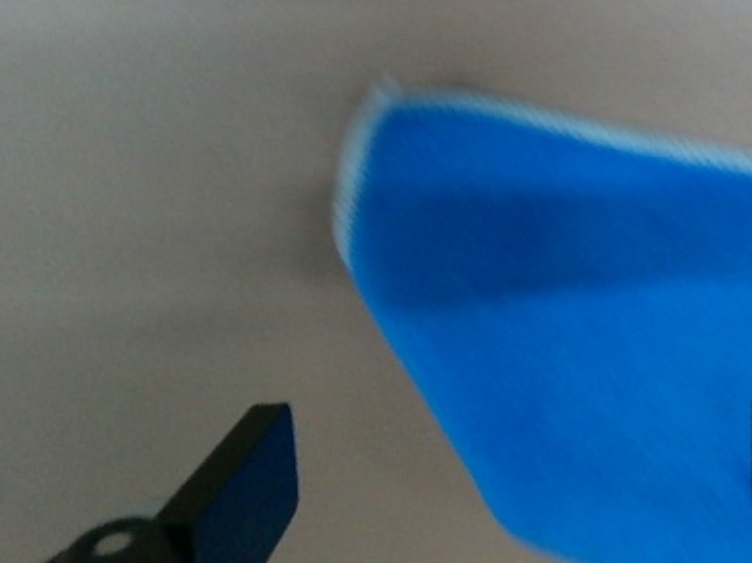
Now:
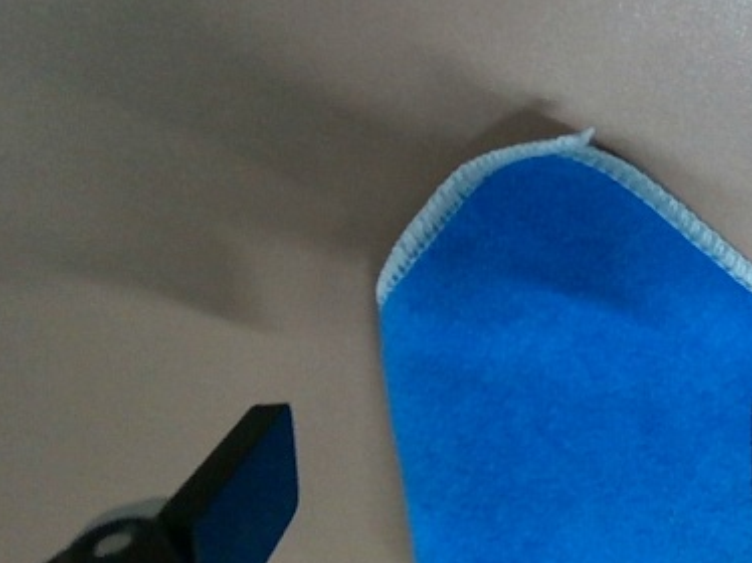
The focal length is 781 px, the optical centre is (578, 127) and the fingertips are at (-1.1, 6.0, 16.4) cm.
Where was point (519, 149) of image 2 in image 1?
[359, 118]
